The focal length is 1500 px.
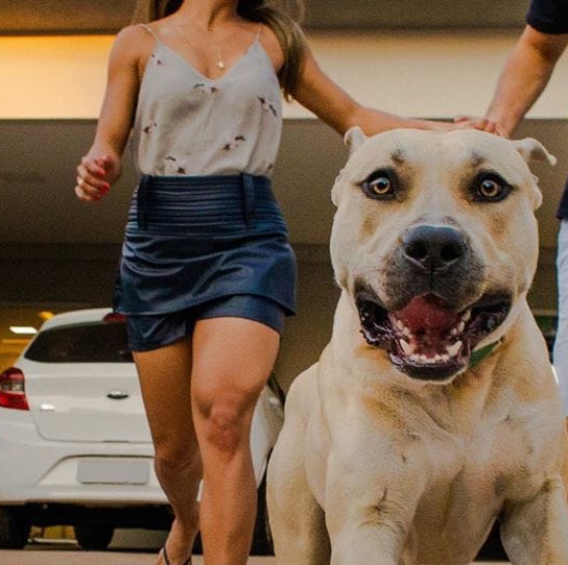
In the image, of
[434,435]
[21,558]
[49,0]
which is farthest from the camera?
[49,0]

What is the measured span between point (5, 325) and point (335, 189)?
15.3 metres

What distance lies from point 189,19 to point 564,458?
2.28 meters

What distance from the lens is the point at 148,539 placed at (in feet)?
56.7

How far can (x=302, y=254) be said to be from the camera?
17.1 m

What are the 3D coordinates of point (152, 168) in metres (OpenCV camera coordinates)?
(-0.37, -0.33, 4.33)

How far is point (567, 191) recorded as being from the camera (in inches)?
167

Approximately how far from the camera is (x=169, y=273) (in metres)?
4.25

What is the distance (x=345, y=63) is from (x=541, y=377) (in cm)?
855

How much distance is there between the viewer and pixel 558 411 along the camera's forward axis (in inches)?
107

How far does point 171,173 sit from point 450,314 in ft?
6.20

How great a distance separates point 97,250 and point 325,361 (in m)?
14.9

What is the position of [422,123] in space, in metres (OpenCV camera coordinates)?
(0.32, -0.37, 3.42)

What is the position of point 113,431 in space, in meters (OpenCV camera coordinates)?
(-1.11, 0.97, 9.90)

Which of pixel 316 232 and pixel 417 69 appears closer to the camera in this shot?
pixel 417 69

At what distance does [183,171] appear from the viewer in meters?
4.30

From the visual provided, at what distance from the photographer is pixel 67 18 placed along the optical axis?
11.1 metres

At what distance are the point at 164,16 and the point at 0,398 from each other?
5817 millimetres

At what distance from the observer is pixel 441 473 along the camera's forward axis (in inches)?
102

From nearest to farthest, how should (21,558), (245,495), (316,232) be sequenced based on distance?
(245,495)
(21,558)
(316,232)

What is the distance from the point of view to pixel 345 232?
284 centimetres

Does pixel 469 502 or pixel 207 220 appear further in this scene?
pixel 207 220

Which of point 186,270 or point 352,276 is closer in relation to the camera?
point 352,276
